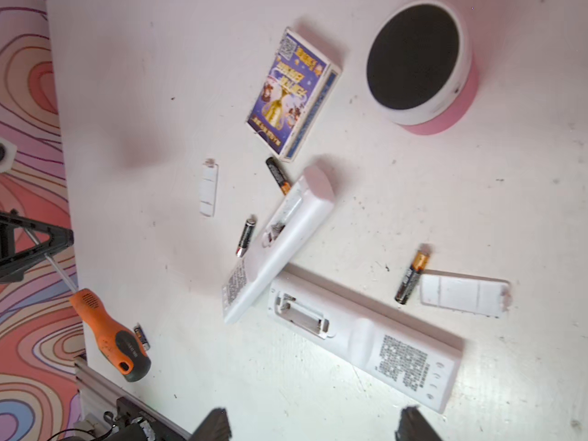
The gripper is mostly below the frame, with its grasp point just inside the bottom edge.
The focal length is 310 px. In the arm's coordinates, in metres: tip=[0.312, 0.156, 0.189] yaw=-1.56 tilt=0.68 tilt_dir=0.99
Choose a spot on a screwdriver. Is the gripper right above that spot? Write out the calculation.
Screwdriver: at (122, 348)
Going straight down, the gripper lands at: (434, 296)
Error right in the image ≈ -0.248 m
Error up in the image ≈ -0.054 m
Image right, in the arm's axes = (cos(yaw), sin(yaw)) = (cos(-1.56), sin(-1.56)) = (0.011, -1.000)
Image up, in the arm's axes = (-sin(yaw), cos(yaw)) = (1.000, 0.011)
Move = error right · image right + error up · image up = -0.248 · (0.011, -1.000) + (-0.054) · (1.000, 0.011) = (-0.057, 0.247) m
Target = tip + move = (0.312, 0.156) + (-0.057, 0.247) = (0.255, 0.403) m
Length of the move = √((-0.057)² + 0.247²) = 0.253 m
Lined up (within 0.02 m)? 0.253 ≥ 0.02, so no
